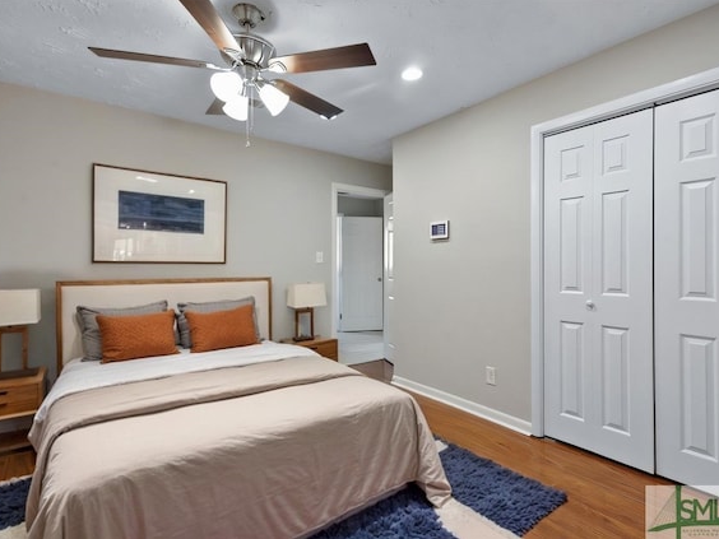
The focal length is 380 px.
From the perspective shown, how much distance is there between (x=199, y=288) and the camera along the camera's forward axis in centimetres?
335

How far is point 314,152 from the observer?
4185 mm

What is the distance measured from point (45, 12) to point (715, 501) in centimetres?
421

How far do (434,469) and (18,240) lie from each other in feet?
10.5

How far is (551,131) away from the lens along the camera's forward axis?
253cm

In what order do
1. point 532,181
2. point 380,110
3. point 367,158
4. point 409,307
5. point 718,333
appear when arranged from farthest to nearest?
point 367,158 → point 409,307 → point 380,110 → point 532,181 → point 718,333

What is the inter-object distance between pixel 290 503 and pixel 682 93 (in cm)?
282

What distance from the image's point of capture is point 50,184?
9.35 feet

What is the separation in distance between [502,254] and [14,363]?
3619 mm

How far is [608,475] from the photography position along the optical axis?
6.95 feet

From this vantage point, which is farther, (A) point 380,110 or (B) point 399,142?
(B) point 399,142

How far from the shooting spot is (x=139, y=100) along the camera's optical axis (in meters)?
2.96

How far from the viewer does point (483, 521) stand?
5.76ft

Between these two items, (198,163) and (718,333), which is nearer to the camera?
(718,333)

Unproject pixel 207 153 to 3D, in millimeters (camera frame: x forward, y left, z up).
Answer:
(3517, 1411, 1078)

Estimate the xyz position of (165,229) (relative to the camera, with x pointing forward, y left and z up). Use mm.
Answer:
(3302, 1685, 343)

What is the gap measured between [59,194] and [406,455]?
3082mm

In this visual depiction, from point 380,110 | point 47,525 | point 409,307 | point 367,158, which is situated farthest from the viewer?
point 367,158

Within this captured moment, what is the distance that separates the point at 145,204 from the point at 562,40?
326cm

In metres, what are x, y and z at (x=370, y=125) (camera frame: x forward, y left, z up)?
(3.44, -0.10, 1.32)

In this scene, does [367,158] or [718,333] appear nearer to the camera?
[718,333]

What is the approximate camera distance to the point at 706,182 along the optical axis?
1895mm

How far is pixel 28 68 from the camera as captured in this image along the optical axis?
2.49m
